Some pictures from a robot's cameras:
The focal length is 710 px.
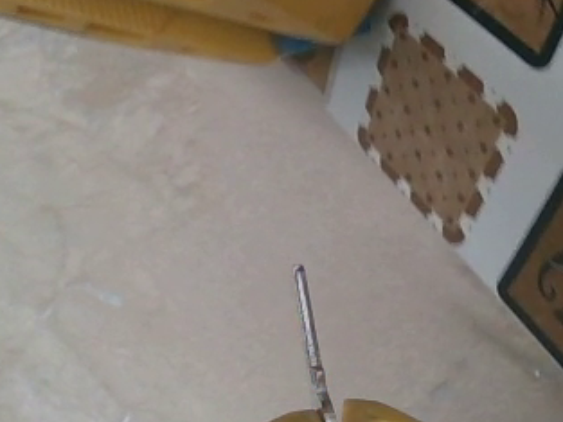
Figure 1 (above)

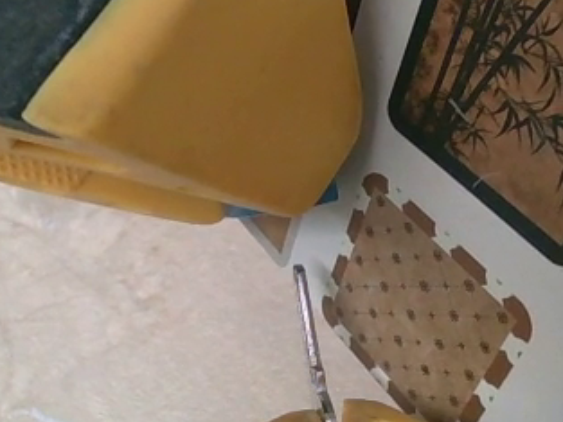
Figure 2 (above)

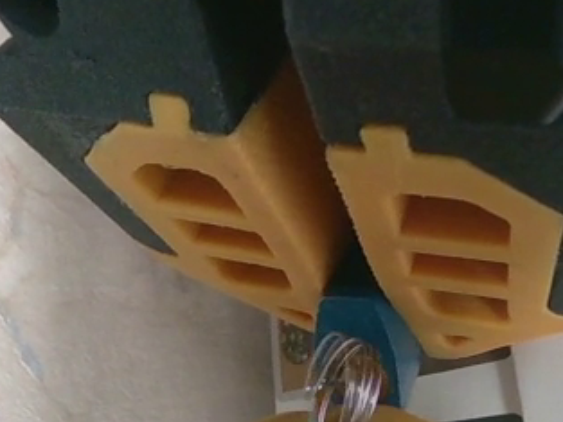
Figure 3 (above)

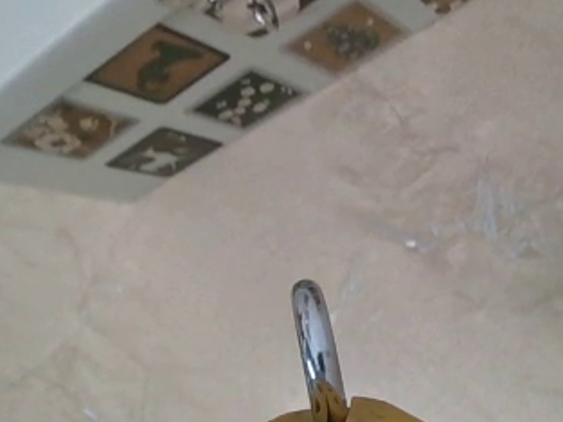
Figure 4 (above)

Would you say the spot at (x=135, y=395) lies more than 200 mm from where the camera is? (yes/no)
Yes.
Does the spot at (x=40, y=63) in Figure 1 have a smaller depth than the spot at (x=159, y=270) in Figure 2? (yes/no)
No.
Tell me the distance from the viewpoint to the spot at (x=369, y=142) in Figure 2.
92 mm.
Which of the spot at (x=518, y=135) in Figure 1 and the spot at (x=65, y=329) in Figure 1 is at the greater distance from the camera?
The spot at (x=65, y=329) in Figure 1.
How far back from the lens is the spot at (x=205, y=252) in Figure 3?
86 mm.
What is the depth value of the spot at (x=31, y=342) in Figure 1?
218 mm.
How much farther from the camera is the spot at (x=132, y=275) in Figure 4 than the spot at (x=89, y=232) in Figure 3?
91 mm.
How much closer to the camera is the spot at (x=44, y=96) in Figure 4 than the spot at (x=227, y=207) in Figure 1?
40 mm.
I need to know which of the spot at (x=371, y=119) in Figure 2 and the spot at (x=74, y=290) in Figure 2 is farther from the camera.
The spot at (x=74, y=290) in Figure 2.
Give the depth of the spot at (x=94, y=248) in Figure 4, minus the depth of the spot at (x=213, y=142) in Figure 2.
213 mm.
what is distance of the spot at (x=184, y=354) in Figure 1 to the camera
204 mm.
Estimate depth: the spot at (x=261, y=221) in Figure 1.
217 mm.
